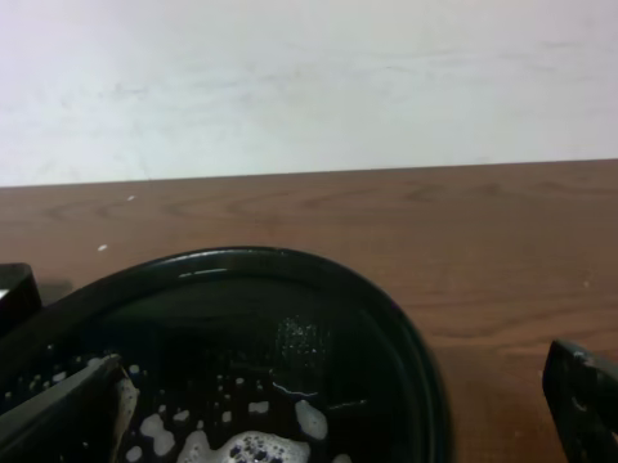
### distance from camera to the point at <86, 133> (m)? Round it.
Around 0.65 meters

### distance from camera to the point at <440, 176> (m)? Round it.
Around 0.56 meters

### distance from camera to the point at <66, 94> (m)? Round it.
Around 0.62 meters

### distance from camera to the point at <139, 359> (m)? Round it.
Around 0.33 meters

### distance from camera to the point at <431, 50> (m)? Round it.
Around 0.52 meters

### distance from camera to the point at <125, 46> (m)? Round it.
Around 0.57 meters

